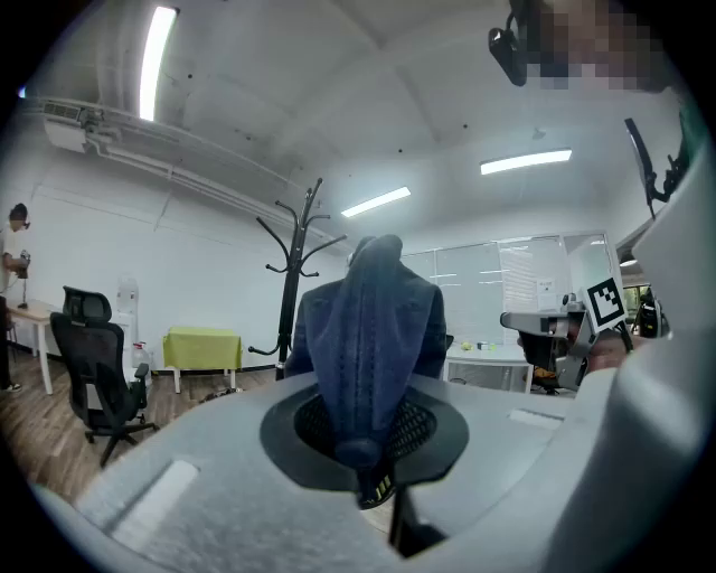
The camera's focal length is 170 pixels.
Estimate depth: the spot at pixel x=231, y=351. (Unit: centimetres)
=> 182.7
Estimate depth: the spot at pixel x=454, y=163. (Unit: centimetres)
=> 236.2
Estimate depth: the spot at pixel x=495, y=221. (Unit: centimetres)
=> 256.5
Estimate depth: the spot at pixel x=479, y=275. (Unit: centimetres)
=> 252.9
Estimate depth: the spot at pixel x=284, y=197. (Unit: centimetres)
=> 299.5
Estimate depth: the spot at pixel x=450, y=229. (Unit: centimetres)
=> 305.8
